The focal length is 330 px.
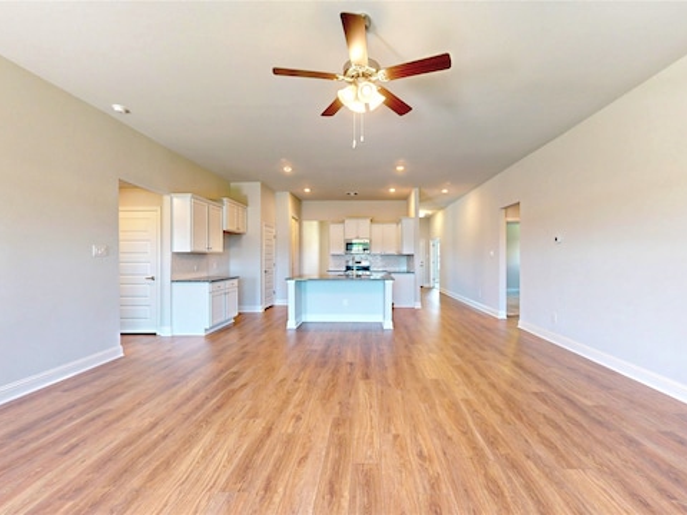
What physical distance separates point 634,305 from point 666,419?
1155 millimetres

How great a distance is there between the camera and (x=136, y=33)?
246 cm

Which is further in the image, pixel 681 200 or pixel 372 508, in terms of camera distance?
pixel 681 200

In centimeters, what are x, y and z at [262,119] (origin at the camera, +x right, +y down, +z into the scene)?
(-92, -161, 389)

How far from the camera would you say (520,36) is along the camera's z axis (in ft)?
7.68

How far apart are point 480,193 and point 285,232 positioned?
4.68m

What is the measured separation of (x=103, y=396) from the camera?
9.74 ft

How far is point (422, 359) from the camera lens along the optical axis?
3.80 m

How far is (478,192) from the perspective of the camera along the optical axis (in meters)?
7.29

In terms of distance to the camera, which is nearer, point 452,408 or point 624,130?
point 452,408

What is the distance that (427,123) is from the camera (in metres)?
3.90

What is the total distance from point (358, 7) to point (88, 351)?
4155 millimetres

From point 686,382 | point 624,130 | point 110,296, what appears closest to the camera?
point 686,382

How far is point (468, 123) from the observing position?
3862mm

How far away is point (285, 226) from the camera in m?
8.30

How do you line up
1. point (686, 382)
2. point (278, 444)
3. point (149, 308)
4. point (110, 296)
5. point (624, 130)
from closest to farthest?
1. point (278, 444)
2. point (686, 382)
3. point (624, 130)
4. point (110, 296)
5. point (149, 308)

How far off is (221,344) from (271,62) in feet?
11.7

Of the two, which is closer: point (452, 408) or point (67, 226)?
point (452, 408)

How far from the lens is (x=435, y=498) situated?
63.5 inches

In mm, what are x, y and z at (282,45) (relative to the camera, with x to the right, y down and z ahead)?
(-452, -1624, 2550)

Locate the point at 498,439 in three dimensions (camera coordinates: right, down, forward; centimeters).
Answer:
(102, 119, 211)

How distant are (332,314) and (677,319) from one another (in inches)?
182

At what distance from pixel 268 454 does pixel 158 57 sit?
3077mm
